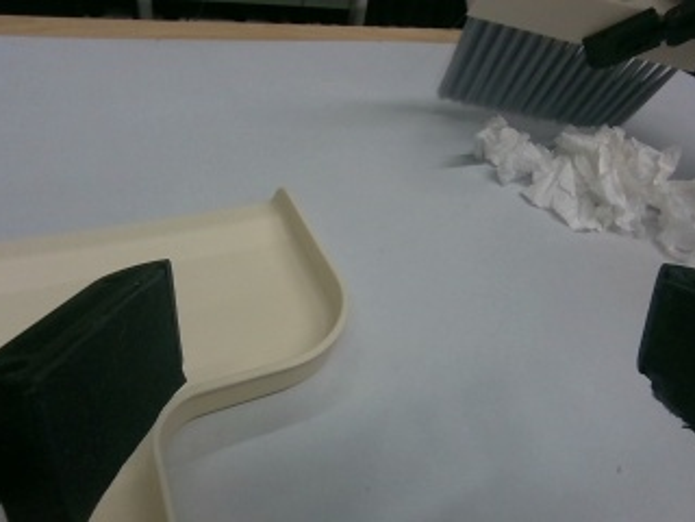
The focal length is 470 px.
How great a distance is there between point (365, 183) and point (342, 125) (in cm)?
6.7

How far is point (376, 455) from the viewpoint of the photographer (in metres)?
0.156

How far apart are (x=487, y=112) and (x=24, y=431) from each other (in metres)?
0.375

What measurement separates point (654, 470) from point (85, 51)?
403 millimetres

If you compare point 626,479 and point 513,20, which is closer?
point 626,479

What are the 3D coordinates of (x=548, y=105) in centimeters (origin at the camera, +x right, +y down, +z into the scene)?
(14.5, -11.2, 33.3)

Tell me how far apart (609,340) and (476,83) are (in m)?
0.192

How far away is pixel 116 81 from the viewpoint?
1.008 feet

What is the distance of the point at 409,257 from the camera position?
0.755 ft

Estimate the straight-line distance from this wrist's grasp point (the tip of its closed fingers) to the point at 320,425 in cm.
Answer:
7.1

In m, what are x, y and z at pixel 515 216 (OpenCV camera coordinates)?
(0.099, -0.026, 0.272)

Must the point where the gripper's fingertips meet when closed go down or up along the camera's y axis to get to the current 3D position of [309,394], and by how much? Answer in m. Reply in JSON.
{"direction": "down", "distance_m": 0.040}

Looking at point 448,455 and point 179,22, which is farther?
point 179,22

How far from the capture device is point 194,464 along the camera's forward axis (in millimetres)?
145

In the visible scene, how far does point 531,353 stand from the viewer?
0.650 ft

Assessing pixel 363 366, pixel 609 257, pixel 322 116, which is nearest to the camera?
pixel 363 366

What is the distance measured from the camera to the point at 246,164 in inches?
10.40

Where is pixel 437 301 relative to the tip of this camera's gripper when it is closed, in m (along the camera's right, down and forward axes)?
(0.027, 0.011, 0.099)

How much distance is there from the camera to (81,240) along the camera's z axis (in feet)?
0.659

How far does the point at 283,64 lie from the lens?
0.372 meters

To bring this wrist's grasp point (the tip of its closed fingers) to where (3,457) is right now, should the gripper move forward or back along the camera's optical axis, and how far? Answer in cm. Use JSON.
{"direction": "back", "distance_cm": 5.4}

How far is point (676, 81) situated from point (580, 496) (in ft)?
1.856

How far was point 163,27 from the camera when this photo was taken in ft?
1.423

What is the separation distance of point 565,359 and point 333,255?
0.112m

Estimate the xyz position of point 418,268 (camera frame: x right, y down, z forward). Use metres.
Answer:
(0.034, 0.004, 0.225)

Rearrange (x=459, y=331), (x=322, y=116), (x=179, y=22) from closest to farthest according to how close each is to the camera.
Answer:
1. (x=459, y=331)
2. (x=322, y=116)
3. (x=179, y=22)

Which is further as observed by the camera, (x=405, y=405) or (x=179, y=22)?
(x=179, y=22)
